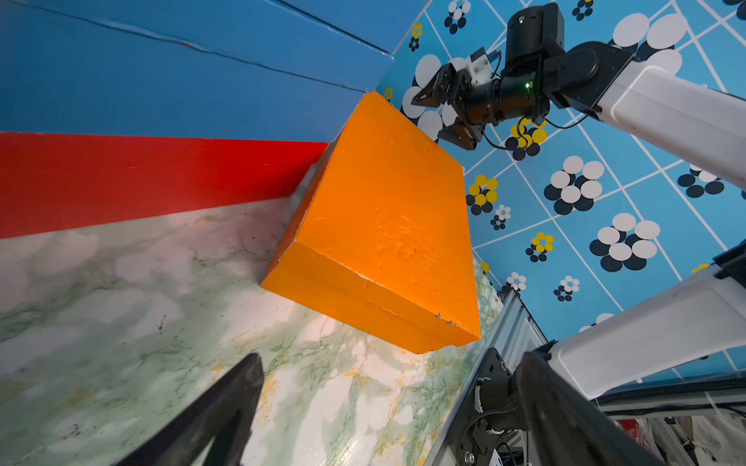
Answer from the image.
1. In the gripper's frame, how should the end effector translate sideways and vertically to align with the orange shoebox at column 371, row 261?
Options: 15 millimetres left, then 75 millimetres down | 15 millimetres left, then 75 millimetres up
15 millimetres left, then 75 millimetres down
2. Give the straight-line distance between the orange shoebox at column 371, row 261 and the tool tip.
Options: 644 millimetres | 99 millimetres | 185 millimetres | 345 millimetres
185 millimetres
